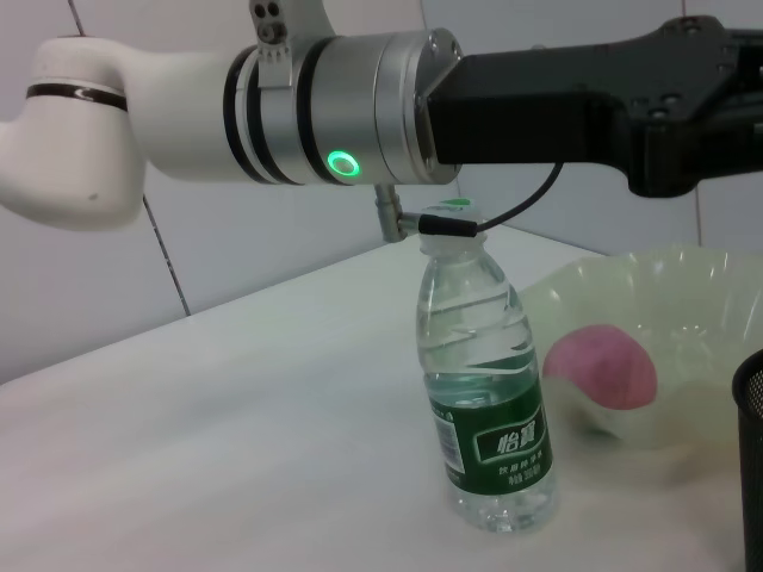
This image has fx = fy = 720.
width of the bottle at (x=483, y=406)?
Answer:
Approximately 0.057 meters.
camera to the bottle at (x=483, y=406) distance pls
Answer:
Approximately 0.355 meters.
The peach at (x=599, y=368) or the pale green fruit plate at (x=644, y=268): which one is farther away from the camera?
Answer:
The pale green fruit plate, it's more distant.
